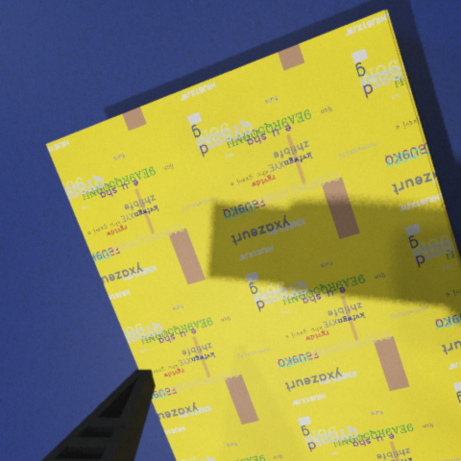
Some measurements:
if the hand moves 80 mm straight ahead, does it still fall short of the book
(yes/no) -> no
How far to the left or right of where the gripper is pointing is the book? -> 9 mm to the left
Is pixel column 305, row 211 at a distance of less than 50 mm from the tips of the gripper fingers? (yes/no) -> no
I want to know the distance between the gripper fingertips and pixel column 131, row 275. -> 95 mm
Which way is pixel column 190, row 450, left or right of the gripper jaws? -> left
